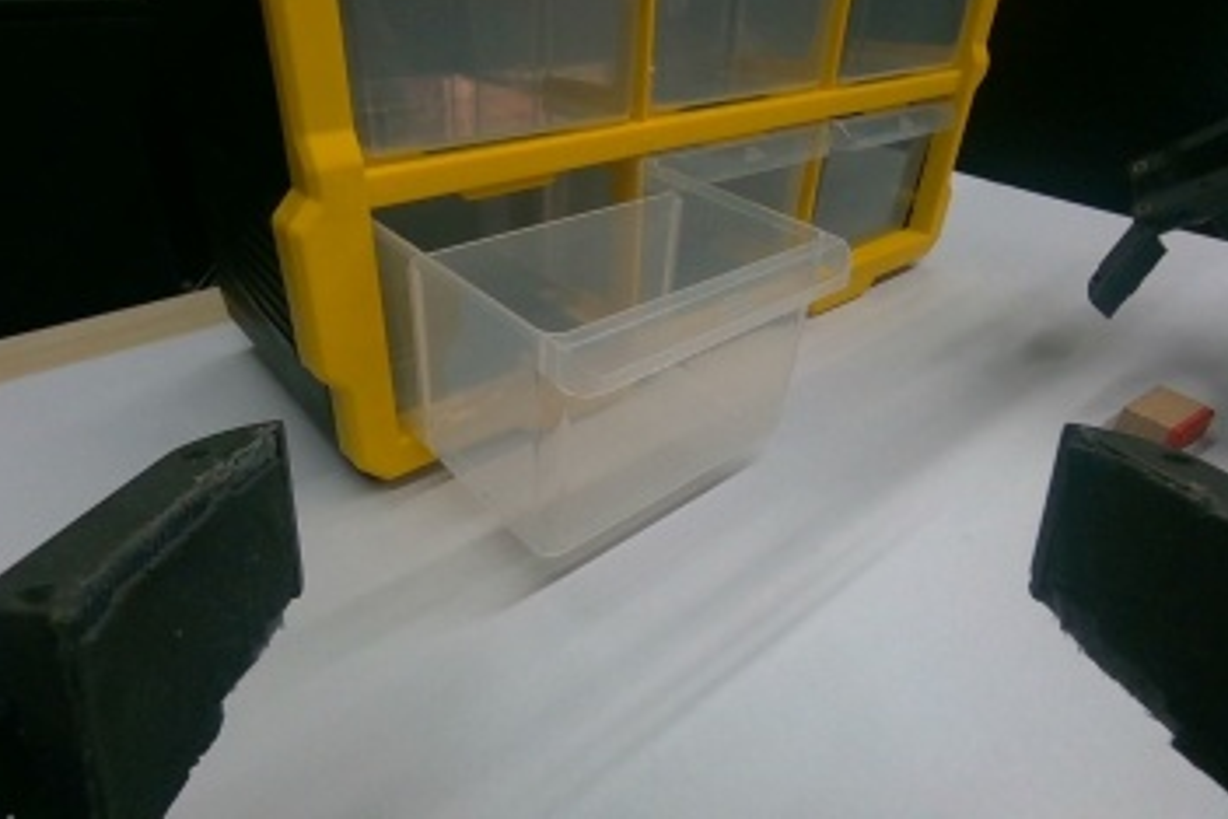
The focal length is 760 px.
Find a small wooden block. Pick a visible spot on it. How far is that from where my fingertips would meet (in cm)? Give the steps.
Where the fingertips would meet: at (663, 450), depth ≈ 11.4 cm
Small wooden block: at (1163, 418), depth ≈ 32.7 cm
Forward = object depth − fingertip depth = 32.7 − 11.4 = 21.3 cm
Right of the fingertips ≈ 23.5 cm
Down from the fingertips ≈ 0.1 cm
Total distance = √(forward² + right² + down²) = √(21.3² + 23.5² + 0.1²) = 31.7 cm
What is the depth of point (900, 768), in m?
0.204
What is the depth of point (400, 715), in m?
0.212
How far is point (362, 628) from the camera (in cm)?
23.7
